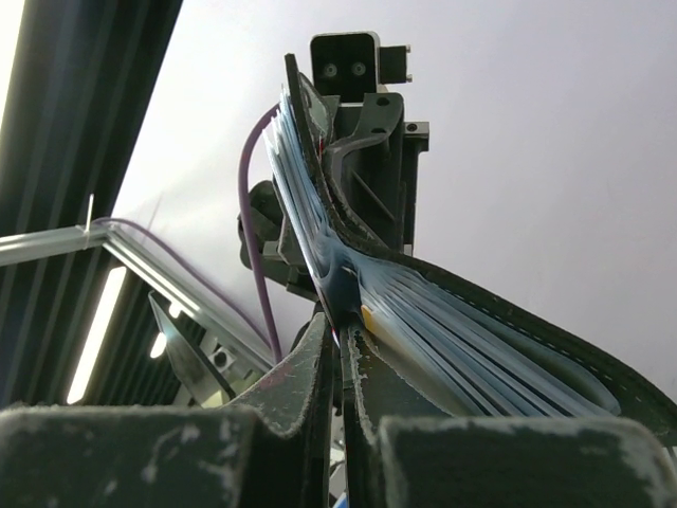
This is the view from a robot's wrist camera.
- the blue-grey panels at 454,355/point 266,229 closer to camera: blue-grey panels at 454,355
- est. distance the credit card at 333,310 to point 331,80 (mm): 198
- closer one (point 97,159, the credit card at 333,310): credit card at 333,310
